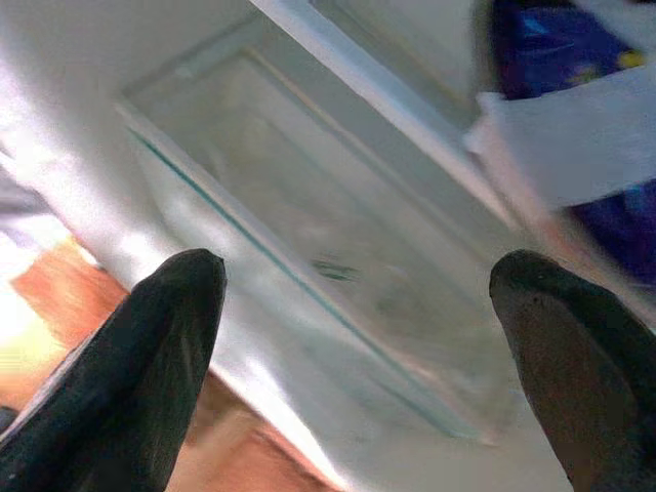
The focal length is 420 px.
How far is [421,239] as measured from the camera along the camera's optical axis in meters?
0.38

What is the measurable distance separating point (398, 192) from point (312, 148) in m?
0.09

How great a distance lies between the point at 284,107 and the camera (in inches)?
15.31

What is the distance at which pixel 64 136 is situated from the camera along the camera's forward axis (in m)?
0.32

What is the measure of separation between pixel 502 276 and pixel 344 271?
266 mm

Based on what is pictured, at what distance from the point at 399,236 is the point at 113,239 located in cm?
32.5

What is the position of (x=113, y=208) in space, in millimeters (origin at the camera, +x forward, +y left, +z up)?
(440, 223, 34)

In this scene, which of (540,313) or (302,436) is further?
(302,436)

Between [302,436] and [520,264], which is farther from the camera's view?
[302,436]

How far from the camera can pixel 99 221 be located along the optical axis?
441mm

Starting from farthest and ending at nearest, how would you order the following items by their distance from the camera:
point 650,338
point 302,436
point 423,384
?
1. point 302,436
2. point 423,384
3. point 650,338

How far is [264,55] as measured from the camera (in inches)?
15.37

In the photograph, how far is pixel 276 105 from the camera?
1.287 ft

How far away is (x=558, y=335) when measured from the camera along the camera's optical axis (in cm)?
7.5

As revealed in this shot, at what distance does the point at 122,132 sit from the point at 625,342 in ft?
1.27

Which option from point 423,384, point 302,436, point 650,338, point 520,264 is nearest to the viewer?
point 650,338

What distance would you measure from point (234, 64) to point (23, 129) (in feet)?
0.60

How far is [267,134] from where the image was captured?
40.6cm

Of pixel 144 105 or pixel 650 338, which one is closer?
pixel 650 338

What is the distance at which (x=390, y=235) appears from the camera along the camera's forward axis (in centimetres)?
38.1

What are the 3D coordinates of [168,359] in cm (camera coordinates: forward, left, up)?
(6.7, 2.5, -1.9)

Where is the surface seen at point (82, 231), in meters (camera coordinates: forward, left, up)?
(0.435, 0.253, 0.010)

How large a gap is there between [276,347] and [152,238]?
19.4 cm
